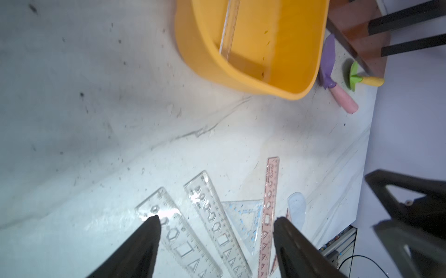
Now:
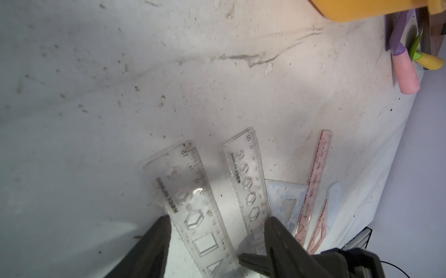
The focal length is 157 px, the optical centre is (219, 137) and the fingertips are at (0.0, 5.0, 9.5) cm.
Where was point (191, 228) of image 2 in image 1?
[172, 241]
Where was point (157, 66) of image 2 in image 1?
[138, 154]
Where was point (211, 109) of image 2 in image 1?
[174, 167]
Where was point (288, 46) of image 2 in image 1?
[225, 116]
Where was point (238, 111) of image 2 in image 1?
[193, 164]
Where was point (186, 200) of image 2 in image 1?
[166, 224]
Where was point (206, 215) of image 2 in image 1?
[181, 231]
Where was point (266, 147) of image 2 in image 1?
[218, 180]
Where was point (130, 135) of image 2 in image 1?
[126, 193]
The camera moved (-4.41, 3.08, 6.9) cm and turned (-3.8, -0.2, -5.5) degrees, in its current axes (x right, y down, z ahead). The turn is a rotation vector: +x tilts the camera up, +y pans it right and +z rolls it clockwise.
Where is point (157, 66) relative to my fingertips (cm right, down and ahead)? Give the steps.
Same point in image 1: (138, 154)
Lens distortion: small
Without the rotation = (138, 154) rotated by (3.8, 0.2, 5.5) degrees = (138, 136)
Disparity in y = 136 - 66 = 70 px
Pixels from centre = 136 - 137 = -1 px
Depth = (focal length * move down - pixels from centre * move ahead) / disparity = (157 * 3.08 - (-1) * 6.9) / 70 = (483.56 - (-6.9)) / 70 = 490.46 / 70 = 7.0 cm
Right of the camera: about -2.7 cm
Down from the camera: about -3.0 cm
From the fingertips = (right, down, depth) - fingertips = (-2.7, -3.0, 7.0) - (0.0, 5.0, 9.5) = (-2.7, -8.0, -2.5) cm
If I closed now, would that point be between the fingertips? no
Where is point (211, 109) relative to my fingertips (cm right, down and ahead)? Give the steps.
Same point in image 1: (174, 167)
Lens distortion: small, but non-square pixels can throw off triangulation
Depth by eye: about 9.7 cm
Right of the camera = (x - centre x) * depth / focal length = (211 - 219) * 9.7 / 157 = -0.5 cm
Down from the camera = (y - centre y) * depth / focal length = (109 - 137) * 9.7 / 157 = -1.7 cm
From the fingertips = (right, down, depth) - fingertips = (-0.5, -1.7, 9.7) - (0.0, 5.0, 9.5) = (-0.5, -6.7, 0.2) cm
If I closed now, would that point be between the fingertips? no
